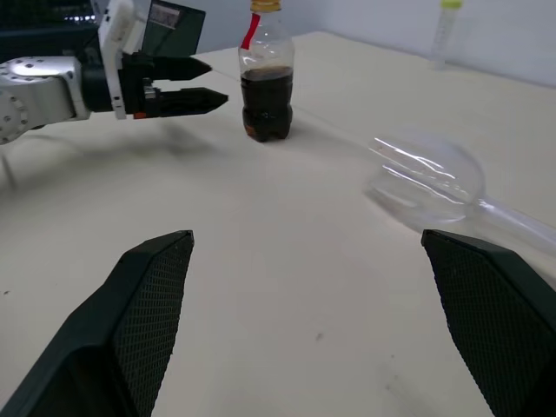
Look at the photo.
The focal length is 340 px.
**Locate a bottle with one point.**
266,88

